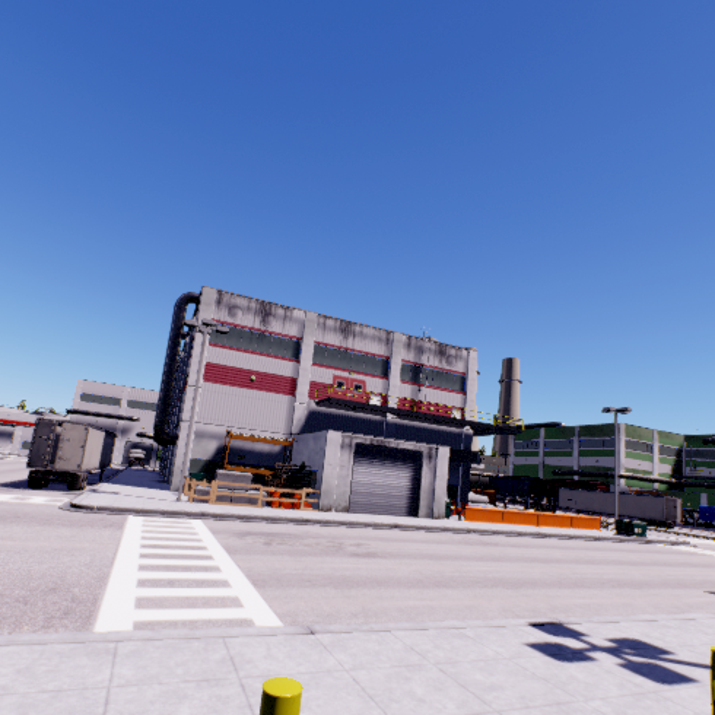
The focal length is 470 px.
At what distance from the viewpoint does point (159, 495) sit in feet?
88.6

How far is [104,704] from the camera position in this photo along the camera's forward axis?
4086 mm

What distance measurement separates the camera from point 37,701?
4.02 m

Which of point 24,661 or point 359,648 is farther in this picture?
point 359,648

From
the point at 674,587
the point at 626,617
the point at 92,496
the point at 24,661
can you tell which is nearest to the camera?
the point at 24,661

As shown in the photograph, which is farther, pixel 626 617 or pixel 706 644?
pixel 626 617

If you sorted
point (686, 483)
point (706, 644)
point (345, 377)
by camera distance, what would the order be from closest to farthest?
point (706, 644), point (345, 377), point (686, 483)

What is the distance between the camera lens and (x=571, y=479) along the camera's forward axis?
75672 mm

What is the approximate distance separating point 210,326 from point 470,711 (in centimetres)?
2410

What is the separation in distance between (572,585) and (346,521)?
1198 cm

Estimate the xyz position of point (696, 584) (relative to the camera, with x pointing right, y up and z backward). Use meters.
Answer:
(12.15, -8.20, -16.16)

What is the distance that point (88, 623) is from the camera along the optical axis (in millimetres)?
6689

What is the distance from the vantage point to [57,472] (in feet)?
86.7

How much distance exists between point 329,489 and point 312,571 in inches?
625

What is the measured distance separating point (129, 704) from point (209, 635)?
1.91m

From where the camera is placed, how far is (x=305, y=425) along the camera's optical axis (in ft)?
119

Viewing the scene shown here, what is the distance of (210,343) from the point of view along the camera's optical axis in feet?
113

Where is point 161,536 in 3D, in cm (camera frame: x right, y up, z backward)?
(-646, -595, -1483)

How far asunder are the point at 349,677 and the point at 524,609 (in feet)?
21.9

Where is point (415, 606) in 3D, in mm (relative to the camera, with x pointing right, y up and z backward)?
(1228, -5341, -9514)

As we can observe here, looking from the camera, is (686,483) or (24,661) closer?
(24,661)

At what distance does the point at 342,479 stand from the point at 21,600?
21.7 meters

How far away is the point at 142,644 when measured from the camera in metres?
5.52
